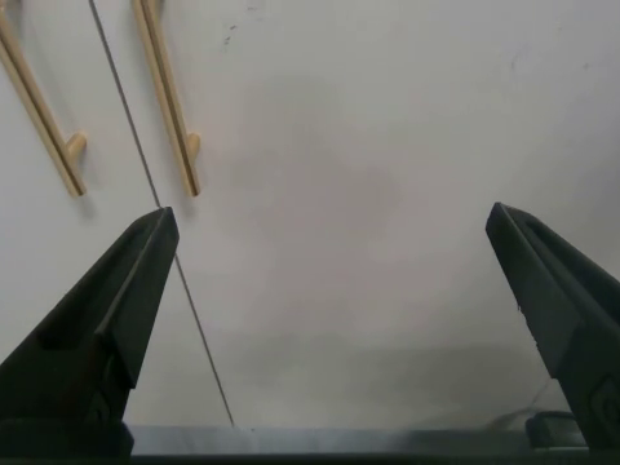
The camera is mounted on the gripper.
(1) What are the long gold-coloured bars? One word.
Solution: Handles
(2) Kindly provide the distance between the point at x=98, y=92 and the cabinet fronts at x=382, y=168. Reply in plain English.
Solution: About 18.1 centimetres, straight-line.
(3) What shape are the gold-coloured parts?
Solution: They are long, straight, narrow bars.
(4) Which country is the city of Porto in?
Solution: Porto is in Portugal.
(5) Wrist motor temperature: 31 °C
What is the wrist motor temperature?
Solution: 31 °C
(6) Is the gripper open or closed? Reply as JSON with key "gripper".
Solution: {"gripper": "open"}
